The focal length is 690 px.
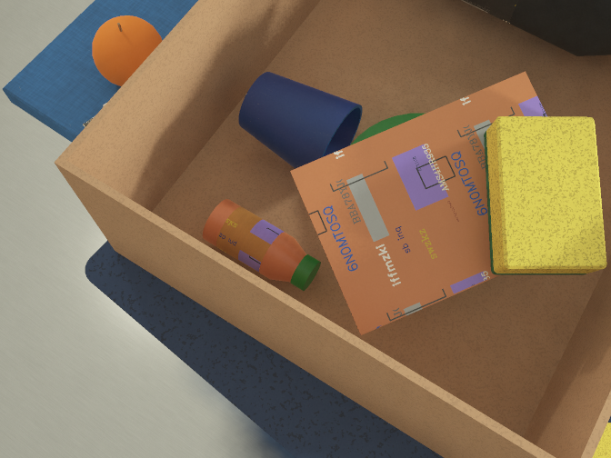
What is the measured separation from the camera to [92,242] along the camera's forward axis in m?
1.41

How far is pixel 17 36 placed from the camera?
1.61m

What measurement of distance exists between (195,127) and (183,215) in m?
0.08

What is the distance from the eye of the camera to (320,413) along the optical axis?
0.58 metres

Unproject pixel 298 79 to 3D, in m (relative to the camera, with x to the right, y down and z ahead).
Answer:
(-0.007, -0.155, 0.712)

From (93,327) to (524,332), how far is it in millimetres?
957

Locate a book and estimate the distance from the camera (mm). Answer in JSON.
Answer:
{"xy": [411, 205], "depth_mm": 528}

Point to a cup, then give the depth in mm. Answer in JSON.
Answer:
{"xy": [297, 119], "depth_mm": 592}

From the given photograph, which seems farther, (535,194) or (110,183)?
(110,183)

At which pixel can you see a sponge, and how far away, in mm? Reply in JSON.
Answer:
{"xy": [544, 196], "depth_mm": 487}

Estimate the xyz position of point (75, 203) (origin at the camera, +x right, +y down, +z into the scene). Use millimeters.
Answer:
(-480, -54, 1445)

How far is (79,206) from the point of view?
1.44 metres

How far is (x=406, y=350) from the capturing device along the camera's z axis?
23.64 inches

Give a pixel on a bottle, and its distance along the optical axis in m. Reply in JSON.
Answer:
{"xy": [259, 244], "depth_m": 0.594}

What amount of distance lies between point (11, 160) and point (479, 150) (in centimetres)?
122.6

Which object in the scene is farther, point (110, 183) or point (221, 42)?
point (221, 42)

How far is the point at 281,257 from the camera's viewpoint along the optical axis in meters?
0.59

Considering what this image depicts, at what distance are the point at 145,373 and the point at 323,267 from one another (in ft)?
2.57

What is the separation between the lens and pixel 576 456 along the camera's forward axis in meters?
0.41

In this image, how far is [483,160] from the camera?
53.0 centimetres
